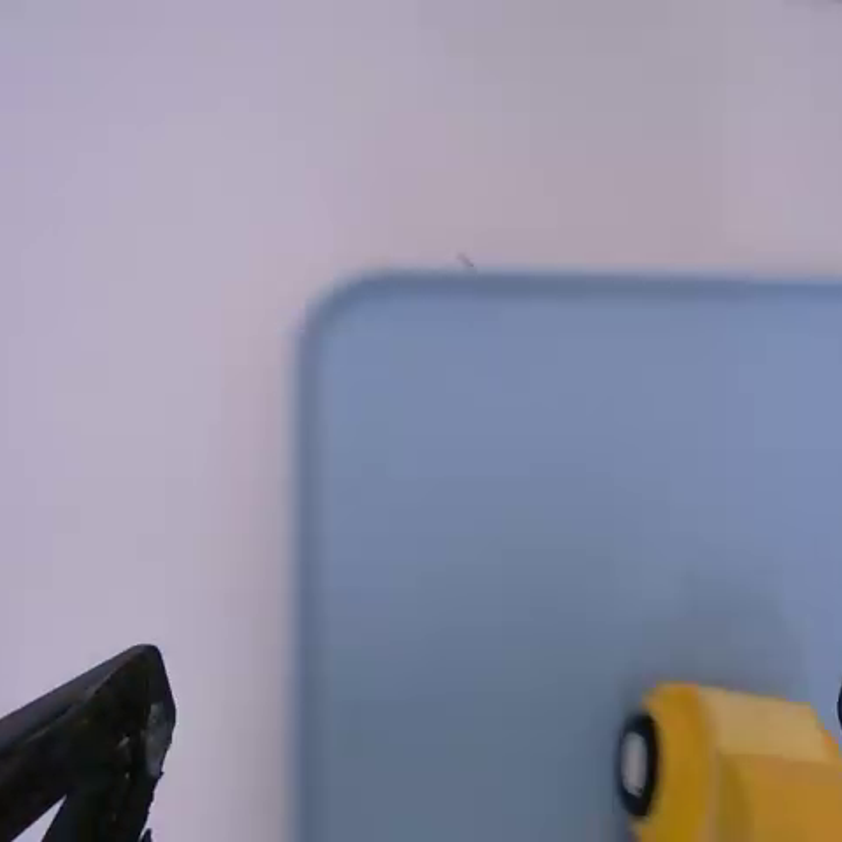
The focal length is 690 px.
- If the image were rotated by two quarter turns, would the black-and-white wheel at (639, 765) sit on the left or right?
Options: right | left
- left
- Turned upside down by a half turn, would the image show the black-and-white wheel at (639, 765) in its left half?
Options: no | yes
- yes
